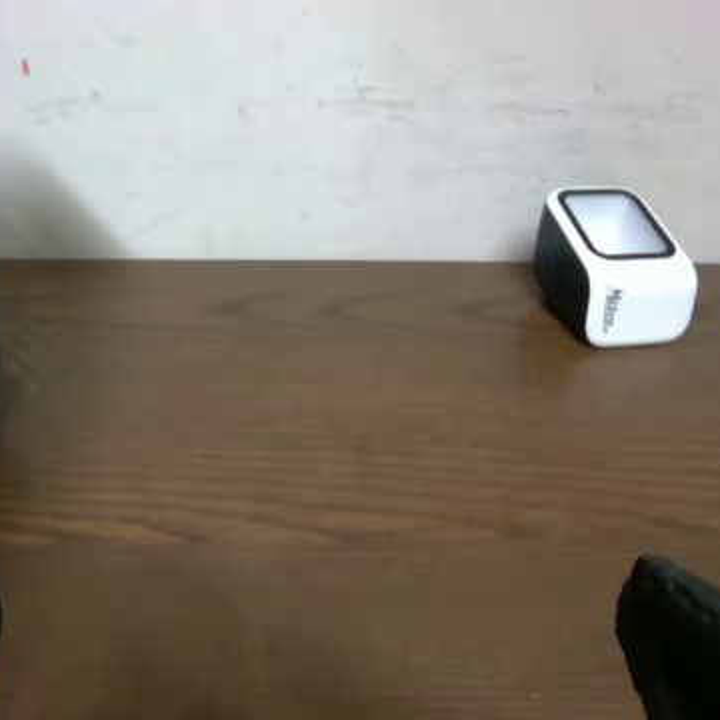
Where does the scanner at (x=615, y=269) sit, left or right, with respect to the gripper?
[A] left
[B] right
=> B
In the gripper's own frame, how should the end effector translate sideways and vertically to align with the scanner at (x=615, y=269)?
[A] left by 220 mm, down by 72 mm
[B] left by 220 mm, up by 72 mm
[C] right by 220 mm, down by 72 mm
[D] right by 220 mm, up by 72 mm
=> C
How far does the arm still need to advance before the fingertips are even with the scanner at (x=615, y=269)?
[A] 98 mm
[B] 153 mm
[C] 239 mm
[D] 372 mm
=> D
